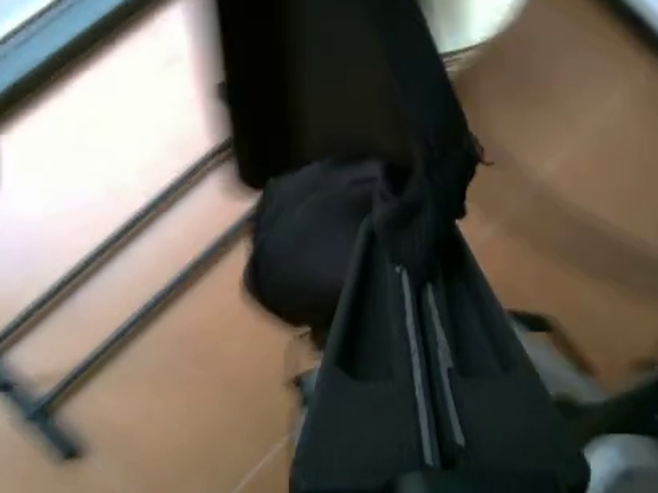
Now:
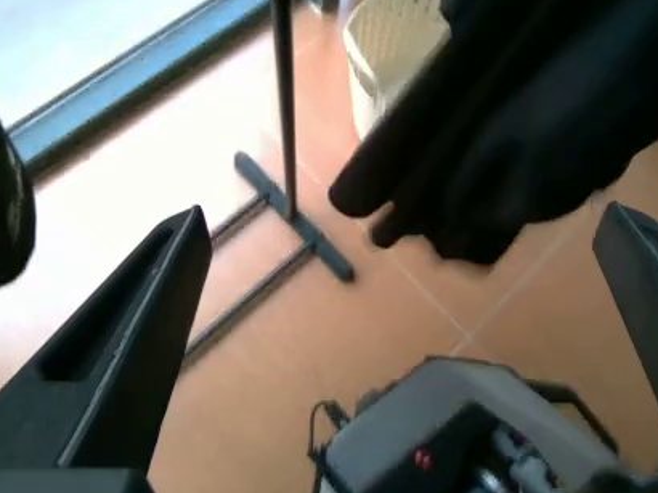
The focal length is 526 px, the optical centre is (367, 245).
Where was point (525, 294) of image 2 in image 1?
[507, 222]
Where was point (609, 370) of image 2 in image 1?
[588, 295]
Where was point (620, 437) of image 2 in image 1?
[596, 359]
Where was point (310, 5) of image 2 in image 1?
out of view
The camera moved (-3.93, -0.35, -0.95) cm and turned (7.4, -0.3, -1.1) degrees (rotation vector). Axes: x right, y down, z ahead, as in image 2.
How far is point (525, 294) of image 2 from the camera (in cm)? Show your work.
Same point in image 1: (507, 222)
Lens distortion: small
Corrected for the turn = (507, 222) rotated by (-7.4, 0.3, 1.1) degrees = (510, 293)
Shift in x = 510 - 525 = -15 px
Pixels from centre = 510 - 367 = 143 px
Depth = (focal length * move right - pixels from centre * move ahead) / shift = (526 * (-3.93) - 143 * (-0.95)) / (-15) = (-2067.18 - (-135.85)) / (-15) = -1931.33 / (-15) = 128.8 cm
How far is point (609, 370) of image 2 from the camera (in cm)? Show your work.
Same point in image 1: (588, 295)
Lens distortion: small
Corrected for the turn = (588, 295) rotated by (-7.4, 0.3, 1.1) degrees = (594, 369)
Shift in x = 594 - 609 = -15 px
Pixels from centre = 594 - 367 = 227 px
Depth = (focal length * move right - pixels from centre * move ahead) / shift = (526 * (-3.93) - 227 * (-0.95)) / (-15) = (-2067.18 - (-215.65)) / (-15) = -1851.53 / (-15) = 123.4 cm
